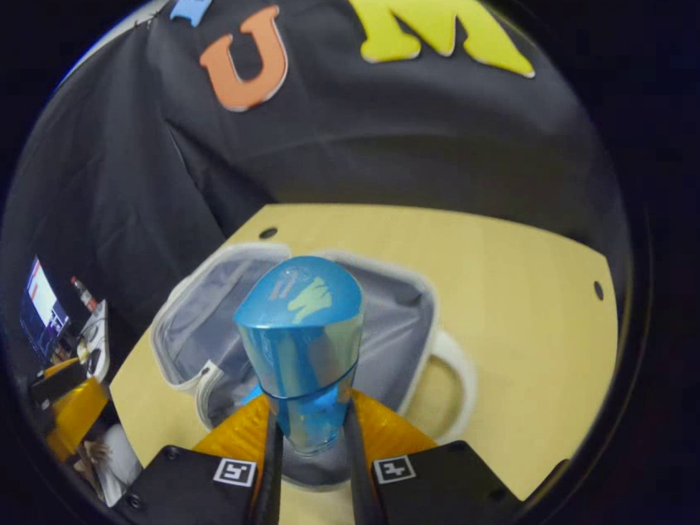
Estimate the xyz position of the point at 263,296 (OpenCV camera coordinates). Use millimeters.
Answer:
(-25, 11, 75)

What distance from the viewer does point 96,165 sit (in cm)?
47.4

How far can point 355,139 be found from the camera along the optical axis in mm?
545

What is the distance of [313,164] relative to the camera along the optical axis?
58.0cm

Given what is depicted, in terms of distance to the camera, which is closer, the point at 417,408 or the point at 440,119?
the point at 417,408

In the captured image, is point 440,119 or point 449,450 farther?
point 440,119

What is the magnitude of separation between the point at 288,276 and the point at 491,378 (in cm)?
31.0

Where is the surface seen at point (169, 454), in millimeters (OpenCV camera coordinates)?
(-57, 70, 52)

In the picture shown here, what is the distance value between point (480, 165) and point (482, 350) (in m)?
0.435

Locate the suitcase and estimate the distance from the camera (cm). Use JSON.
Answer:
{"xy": [419, 365], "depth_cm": 25.6}

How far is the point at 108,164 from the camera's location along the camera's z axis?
1.597 feet

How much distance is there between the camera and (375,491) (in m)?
0.052

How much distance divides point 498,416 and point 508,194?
1.670ft

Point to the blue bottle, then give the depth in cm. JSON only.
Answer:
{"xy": [301, 340], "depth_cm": 7.0}

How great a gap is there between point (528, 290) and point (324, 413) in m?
0.398

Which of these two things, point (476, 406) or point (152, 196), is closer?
point (476, 406)

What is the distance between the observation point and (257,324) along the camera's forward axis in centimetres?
6.8

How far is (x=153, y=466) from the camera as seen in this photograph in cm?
4.3

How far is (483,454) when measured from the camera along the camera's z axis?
19.2cm
